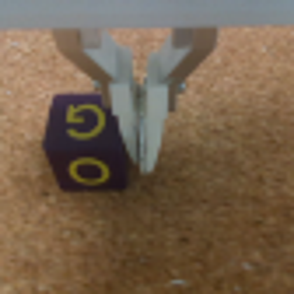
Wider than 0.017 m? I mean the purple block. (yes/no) yes
